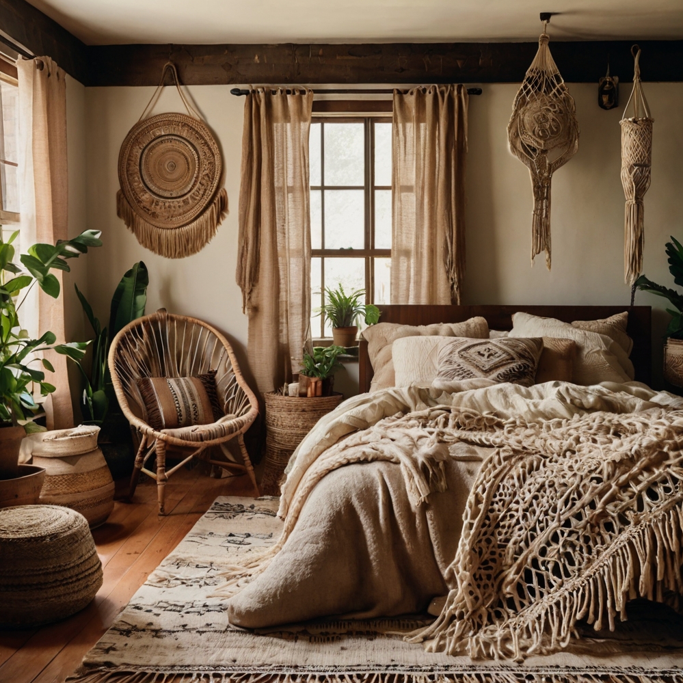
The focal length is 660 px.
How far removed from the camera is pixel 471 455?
2089mm

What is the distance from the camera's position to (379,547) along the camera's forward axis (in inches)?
76.8

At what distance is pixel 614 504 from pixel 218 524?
1.78m

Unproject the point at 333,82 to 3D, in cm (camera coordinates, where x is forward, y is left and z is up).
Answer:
(400, 5, 156)

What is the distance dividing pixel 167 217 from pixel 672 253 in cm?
296

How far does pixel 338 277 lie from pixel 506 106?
1.45 m

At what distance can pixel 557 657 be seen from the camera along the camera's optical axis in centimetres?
180

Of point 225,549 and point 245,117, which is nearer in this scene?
point 225,549

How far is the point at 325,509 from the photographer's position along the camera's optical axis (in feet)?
6.55

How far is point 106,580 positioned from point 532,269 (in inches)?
115

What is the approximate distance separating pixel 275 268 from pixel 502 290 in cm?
140

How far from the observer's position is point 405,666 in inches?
69.8

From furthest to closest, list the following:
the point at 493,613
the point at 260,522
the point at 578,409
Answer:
the point at 260,522, the point at 578,409, the point at 493,613

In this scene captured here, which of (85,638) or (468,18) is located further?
(468,18)

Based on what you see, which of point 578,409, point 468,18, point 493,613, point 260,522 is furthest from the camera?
point 468,18

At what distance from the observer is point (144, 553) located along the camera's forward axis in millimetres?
2681

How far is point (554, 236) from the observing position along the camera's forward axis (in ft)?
13.3

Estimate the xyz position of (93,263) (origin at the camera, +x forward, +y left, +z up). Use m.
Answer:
(4.15, 1.55, 0.49)

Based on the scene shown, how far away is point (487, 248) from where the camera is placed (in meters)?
4.06

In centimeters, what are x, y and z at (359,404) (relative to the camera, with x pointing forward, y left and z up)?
(269, -7, -26)

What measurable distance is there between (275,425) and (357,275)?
109 cm

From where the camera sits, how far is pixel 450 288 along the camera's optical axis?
397cm

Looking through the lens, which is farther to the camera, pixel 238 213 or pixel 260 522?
pixel 238 213
